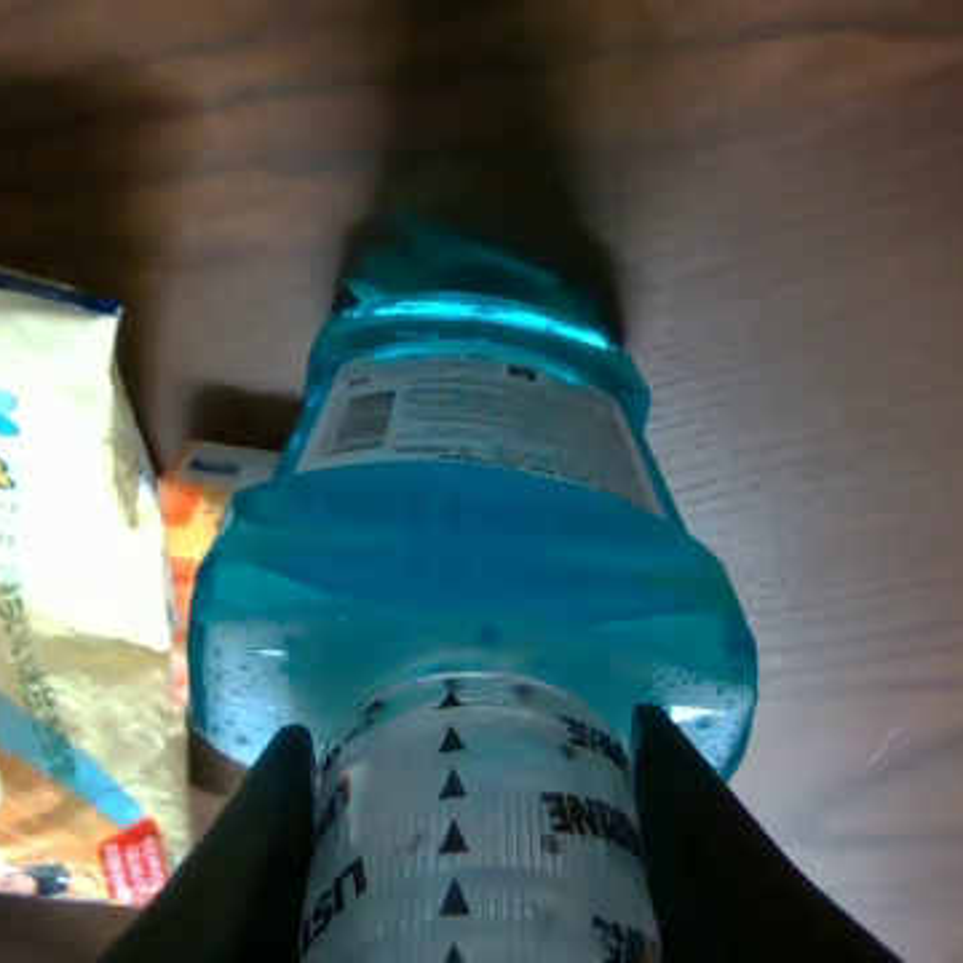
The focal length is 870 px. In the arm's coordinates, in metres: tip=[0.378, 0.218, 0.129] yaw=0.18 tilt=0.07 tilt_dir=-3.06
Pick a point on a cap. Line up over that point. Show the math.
Cap: pixel (474, 801)
Going straight down, the gripper lands at: (495, 387)
Gap right in the picture ≈ 0.004 m
Gap up in the picture ≈ 0.015 m (as if seen from straight overhead; perspective puts the point's pixel below the landing spot)
Picture right, in the arm's axes = (cos(yaw), sin(yaw)) = (cos(0.18), sin(0.18)) = (0.984, 0.179)
Picture up, in the arm's axes = (-sin(yaw), cos(yaw)) = (-0.179, 0.984)
Move = gap right × picture right + gap up × picture up = 0.004 × (0.984, 0.179) + 0.015 × (-0.179, 0.984) = (0.001, 0.015) m
Target = tip + move = (0.378, 0.218) + (0.001, 0.015) = (0.379, 0.233) m
Length of the move = √(0.001² + 0.015²) = 0.015 m
Already lined up (within 0.02 m)? 0.015 < 0.02, so yes
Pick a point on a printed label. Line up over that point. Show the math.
Printed label: pixel (461, 415)
Going straight down, the gripper lands at: (495, 387)
Gap right in the picture ≈ -0.003 m
Gap up in the picture ≈ 0.023 m (as if seen from straight overhead; perspective puts the point's pixel below the landing spot)
Picture right, in the arm's axes = (cos(yaw), sin(yaw)) = (cos(0.18), sin(0.18)) = (0.984, 0.179)
Picture up, in the arm's axes = (-sin(yaw), cos(yaw)) = (-0.179, 0.984)
Move = gap right × picture right + gap up × picture up = -0.003 × (0.984, 0.179) + 0.023 × (-0.179, 0.984) = (-0.007, 0.022) m
Target = tip + move = (0.378, 0.218) + (-0.007, 0.022) = (0.371, 0.240) m
Length of the move = √((-0.007)² + 0.022²) = 0.023 m
Already lined up (within 0.02 m)? 0.023 ≥ 0.02, so no
